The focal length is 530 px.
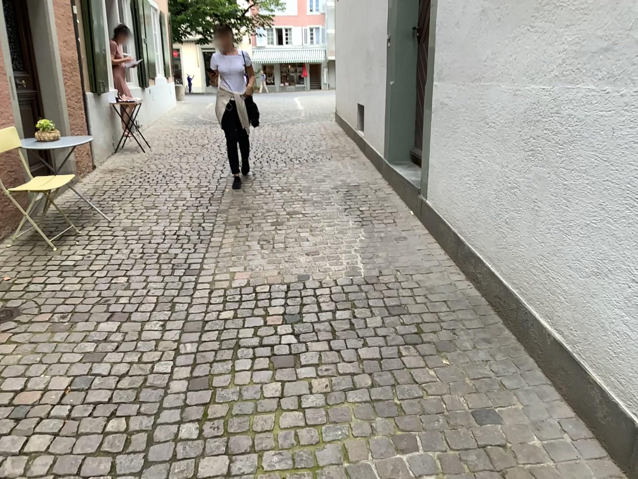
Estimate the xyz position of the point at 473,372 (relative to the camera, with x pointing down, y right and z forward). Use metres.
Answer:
(0.58, 0.70, 2.33)

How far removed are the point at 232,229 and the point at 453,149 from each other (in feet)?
6.29

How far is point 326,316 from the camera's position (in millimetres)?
2883

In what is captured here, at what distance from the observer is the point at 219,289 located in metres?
3.28

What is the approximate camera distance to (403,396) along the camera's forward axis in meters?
2.19

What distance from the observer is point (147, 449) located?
1.97 metres

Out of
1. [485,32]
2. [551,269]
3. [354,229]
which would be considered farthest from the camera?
[354,229]

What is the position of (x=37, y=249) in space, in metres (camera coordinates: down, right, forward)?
(0.07, -1.98, 3.81)

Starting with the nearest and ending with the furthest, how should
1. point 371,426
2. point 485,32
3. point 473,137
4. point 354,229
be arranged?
point 371,426 < point 485,32 < point 473,137 < point 354,229

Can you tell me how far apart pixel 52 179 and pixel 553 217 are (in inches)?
131

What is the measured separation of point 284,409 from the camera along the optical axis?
215 cm

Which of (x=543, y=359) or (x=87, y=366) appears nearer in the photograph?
(x=543, y=359)

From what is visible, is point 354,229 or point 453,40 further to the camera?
point 354,229

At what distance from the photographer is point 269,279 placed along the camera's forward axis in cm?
341

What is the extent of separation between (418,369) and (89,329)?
1.71 meters

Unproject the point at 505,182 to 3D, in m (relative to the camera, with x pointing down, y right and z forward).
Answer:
(-0.28, 0.94, 2.61)

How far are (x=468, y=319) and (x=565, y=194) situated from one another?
950 mm

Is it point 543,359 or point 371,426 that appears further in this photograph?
point 543,359

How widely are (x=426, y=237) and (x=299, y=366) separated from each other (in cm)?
196

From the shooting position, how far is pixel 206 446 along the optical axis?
1969 millimetres

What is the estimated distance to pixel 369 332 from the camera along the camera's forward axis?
271 cm

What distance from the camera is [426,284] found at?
3.24 meters

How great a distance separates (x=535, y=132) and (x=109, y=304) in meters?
2.44
